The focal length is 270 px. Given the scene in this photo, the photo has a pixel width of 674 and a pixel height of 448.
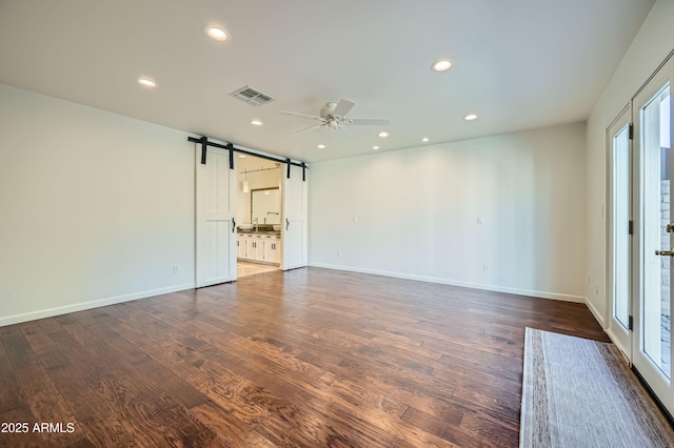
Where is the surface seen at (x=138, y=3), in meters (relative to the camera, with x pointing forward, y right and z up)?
(1.79, -1.32, 1.47)

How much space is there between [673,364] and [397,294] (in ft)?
9.68

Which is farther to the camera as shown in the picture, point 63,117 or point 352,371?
point 63,117

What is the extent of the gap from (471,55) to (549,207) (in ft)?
9.96

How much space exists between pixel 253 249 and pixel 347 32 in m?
6.43

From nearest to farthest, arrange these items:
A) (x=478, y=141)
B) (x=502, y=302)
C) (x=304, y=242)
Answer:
(x=502, y=302)
(x=478, y=141)
(x=304, y=242)

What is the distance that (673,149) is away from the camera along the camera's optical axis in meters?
1.60

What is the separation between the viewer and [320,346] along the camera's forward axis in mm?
2557

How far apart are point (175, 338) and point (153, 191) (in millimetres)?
2493

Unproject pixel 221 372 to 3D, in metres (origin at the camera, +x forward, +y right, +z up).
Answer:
(2.11, -0.90, -1.17)

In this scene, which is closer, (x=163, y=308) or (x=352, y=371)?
(x=352, y=371)

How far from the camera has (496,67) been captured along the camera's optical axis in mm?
2510

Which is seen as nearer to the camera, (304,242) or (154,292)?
(154,292)

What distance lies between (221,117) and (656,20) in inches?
167

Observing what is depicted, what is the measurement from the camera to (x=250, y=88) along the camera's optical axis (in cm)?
292

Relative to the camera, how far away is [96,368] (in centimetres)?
216

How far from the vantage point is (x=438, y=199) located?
5102 millimetres

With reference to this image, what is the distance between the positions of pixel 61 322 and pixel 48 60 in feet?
9.02

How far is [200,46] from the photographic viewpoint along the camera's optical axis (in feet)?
7.30

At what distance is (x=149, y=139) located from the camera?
4.07 metres

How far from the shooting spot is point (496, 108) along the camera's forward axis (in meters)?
3.46

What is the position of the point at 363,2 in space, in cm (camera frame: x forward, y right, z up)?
(177, 18, 145)

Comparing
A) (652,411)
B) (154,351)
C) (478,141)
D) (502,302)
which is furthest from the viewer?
(478,141)
